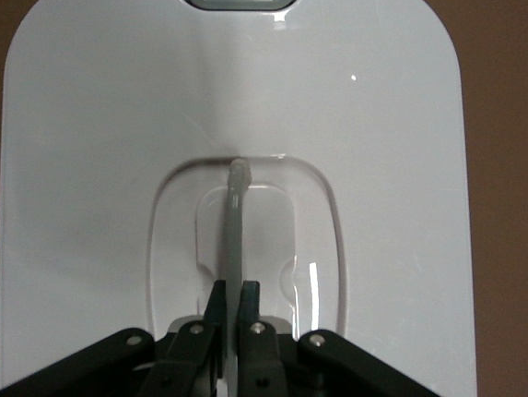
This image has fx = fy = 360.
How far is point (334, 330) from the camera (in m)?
0.22
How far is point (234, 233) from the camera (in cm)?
17.4
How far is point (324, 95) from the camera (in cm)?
19.9
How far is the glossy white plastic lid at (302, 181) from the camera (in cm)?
20.9
